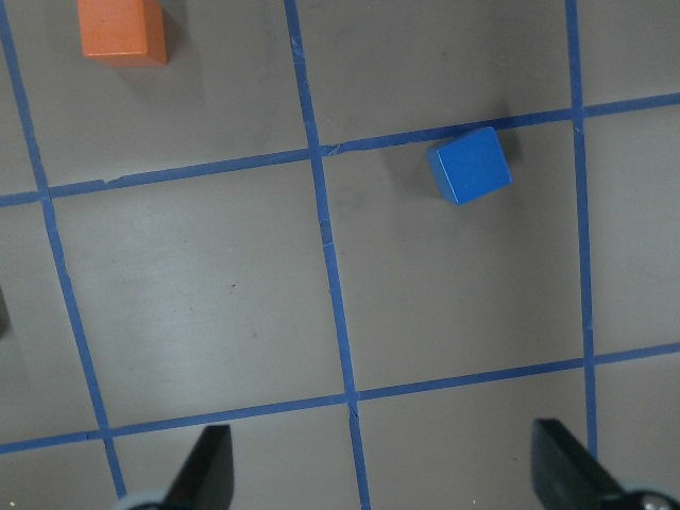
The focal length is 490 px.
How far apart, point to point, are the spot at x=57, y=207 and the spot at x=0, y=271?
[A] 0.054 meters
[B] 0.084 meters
B
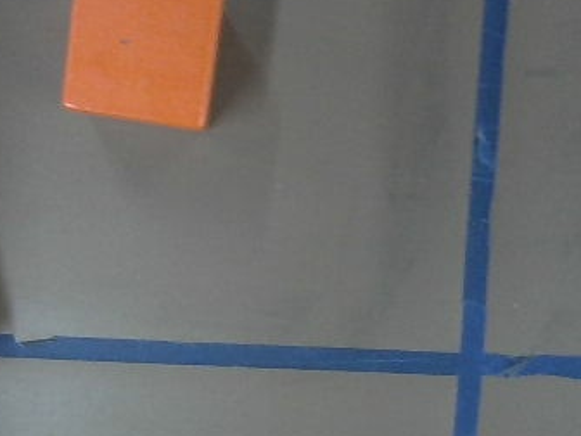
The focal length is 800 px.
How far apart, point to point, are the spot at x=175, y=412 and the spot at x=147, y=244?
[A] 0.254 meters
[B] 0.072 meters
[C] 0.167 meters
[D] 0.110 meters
B
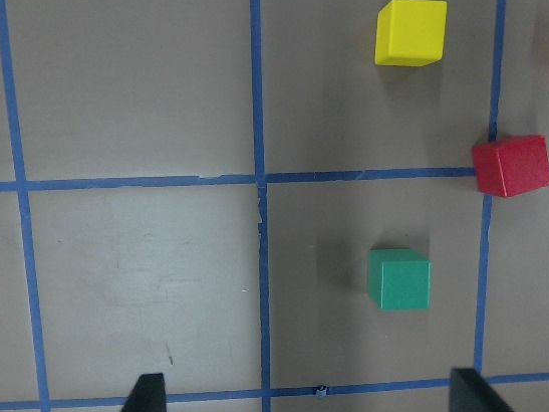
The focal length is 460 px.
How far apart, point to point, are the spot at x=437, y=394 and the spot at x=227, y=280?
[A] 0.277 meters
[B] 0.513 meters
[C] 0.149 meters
A
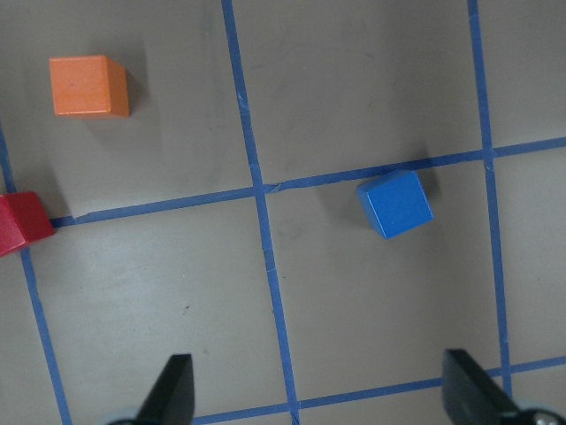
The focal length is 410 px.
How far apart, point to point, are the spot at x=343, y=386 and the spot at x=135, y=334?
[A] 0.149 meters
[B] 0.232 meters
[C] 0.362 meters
B
